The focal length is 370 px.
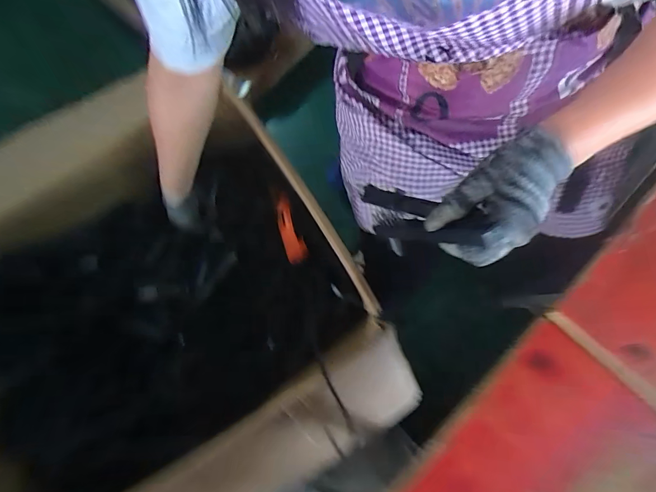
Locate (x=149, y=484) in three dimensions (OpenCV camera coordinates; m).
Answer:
(-0.255, 0.340, 0.532)

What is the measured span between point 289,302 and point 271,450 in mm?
273

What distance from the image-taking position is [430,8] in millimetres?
288

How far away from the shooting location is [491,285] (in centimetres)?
107.9

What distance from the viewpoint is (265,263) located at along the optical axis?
2.705 feet

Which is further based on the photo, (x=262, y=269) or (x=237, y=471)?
(x=262, y=269)

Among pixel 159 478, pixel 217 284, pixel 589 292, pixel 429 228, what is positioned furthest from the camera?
pixel 217 284

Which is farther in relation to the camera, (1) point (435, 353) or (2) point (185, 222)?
(1) point (435, 353)

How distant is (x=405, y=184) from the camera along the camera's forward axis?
53.3 centimetres

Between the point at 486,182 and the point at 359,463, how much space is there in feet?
2.24

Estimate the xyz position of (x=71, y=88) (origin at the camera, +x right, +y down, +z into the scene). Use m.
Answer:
(-0.723, -0.445, 1.051)

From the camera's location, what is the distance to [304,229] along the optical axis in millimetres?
742

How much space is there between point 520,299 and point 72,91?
1.38m

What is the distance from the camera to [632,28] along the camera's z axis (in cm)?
39.3

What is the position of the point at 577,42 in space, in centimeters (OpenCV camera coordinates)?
(25.2, -20.5, 37.6)

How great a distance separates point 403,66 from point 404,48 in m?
0.11

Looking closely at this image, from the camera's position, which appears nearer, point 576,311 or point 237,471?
point 576,311

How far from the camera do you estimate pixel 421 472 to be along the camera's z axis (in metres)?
0.36

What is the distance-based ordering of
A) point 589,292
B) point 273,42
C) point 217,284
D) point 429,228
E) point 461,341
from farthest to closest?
point 273,42
point 461,341
point 217,284
point 589,292
point 429,228

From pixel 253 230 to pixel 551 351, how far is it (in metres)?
0.61

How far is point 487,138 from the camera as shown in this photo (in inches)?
19.94

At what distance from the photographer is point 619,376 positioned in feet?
1.21

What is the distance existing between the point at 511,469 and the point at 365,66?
0.47 m
